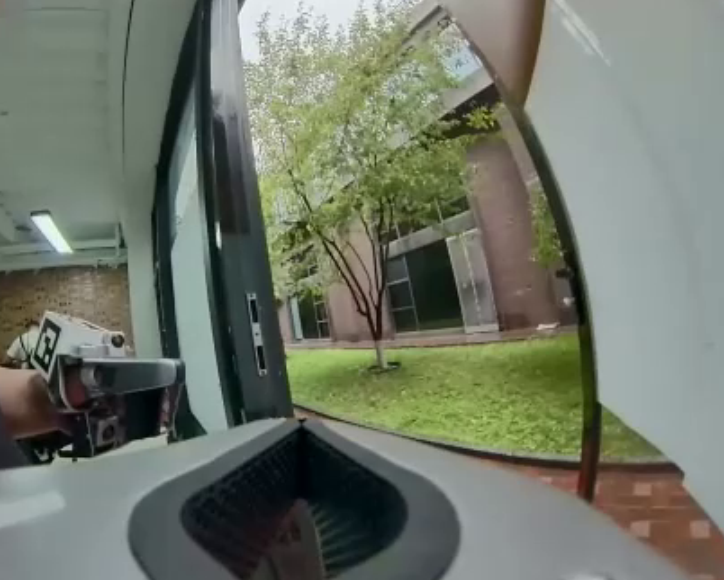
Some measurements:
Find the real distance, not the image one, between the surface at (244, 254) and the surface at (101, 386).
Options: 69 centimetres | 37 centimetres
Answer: 37 centimetres
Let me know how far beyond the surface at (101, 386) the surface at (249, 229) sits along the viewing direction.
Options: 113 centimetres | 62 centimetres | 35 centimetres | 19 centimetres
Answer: 35 centimetres
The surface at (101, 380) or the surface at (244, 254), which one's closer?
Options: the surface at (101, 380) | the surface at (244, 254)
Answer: the surface at (101, 380)
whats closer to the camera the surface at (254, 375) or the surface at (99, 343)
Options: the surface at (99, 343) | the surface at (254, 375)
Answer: the surface at (99, 343)
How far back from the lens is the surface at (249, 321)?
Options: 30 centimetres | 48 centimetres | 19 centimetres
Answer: 48 centimetres
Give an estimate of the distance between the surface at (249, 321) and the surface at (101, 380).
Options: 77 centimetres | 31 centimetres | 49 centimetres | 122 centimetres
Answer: 31 centimetres
